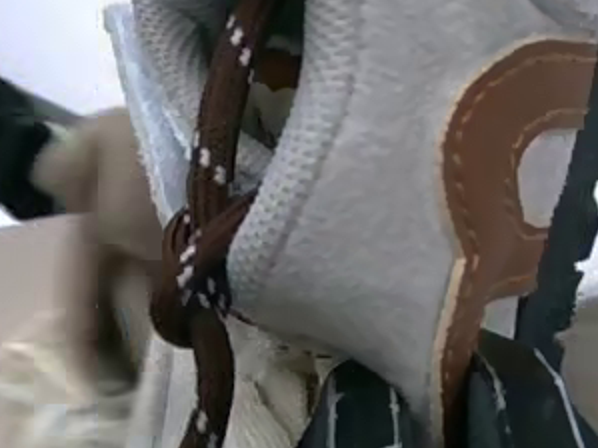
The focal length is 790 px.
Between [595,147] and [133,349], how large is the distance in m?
0.174

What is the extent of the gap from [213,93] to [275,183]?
14 millimetres

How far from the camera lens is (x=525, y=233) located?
90 millimetres

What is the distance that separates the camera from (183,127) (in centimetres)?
9.1

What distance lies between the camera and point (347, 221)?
0.076 metres

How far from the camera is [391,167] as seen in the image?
77 millimetres

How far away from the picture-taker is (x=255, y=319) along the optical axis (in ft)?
0.263

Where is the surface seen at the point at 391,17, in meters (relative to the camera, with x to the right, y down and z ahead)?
(0.009, -0.019, 0.075)

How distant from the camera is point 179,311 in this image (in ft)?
0.269

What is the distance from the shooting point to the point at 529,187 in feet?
0.289

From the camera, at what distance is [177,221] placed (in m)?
0.086

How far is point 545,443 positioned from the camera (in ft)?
0.223

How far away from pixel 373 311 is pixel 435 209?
12 mm

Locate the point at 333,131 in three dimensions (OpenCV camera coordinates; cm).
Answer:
(0.3, -0.8, 7.3)

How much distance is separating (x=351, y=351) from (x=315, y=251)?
12 millimetres

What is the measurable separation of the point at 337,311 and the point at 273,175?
0.050 ft

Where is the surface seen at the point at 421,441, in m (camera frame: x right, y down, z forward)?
(0.013, 0.023, 0.080)
